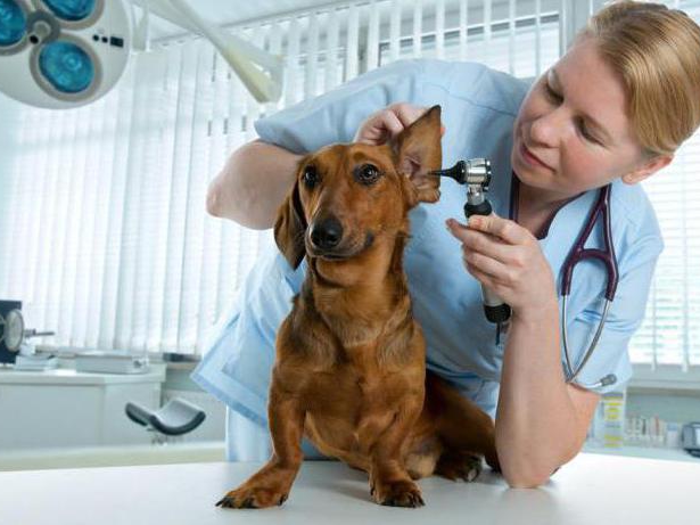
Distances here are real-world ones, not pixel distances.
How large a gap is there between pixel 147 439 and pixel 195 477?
2.80m

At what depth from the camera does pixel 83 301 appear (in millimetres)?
4118

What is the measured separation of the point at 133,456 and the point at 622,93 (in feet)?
6.11

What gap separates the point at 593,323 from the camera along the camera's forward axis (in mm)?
947

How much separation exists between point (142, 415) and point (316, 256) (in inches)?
88.5

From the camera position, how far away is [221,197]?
106cm

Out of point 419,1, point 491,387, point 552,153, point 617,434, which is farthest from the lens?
point 419,1

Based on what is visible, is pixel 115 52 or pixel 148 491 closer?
pixel 148 491

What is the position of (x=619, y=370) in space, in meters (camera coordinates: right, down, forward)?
(0.40, 0.16, 1.02)

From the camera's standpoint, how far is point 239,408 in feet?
3.48

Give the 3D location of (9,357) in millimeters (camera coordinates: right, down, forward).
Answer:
(-1650, 458, 3425)

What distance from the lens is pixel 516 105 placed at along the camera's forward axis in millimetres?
1006

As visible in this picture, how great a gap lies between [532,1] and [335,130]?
2573mm

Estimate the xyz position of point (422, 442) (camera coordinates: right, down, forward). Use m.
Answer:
(0.09, 0.22, 0.86)

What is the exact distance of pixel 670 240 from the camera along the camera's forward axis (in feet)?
8.75

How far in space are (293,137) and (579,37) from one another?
408 mm

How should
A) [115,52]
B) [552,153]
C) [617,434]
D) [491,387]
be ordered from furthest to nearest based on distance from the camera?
[617,434] → [115,52] → [491,387] → [552,153]

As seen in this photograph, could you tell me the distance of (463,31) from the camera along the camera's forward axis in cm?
326

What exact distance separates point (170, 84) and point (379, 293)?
3.68 meters

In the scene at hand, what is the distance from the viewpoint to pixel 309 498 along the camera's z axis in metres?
0.70

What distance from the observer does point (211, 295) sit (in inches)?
145

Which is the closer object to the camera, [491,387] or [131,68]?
[491,387]

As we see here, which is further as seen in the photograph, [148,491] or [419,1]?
[419,1]
